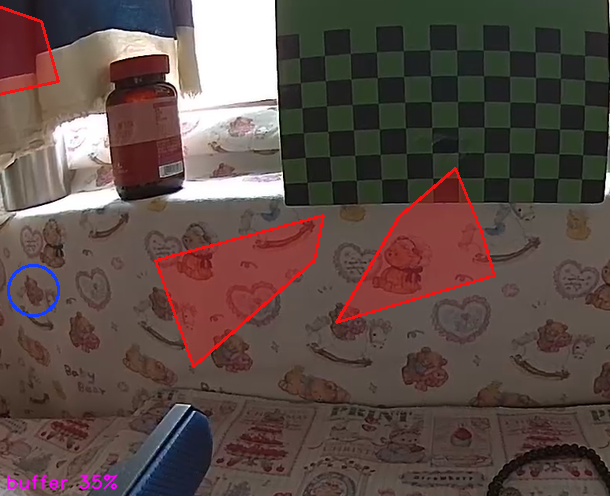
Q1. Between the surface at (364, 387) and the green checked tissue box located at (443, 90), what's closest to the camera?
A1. The green checked tissue box located at (443, 90).

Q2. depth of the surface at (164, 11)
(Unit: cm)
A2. 32.2 cm.

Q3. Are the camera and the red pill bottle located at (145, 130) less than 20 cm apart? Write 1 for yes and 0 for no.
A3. 0

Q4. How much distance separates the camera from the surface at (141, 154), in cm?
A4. 32.8 cm.

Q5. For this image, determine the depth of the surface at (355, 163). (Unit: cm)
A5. 24.6 cm.

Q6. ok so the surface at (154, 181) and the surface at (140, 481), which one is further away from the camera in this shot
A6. The surface at (154, 181).

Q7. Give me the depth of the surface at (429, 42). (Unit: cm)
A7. 21.7 cm.

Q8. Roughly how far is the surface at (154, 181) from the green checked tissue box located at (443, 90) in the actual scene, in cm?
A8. 20.9 cm.

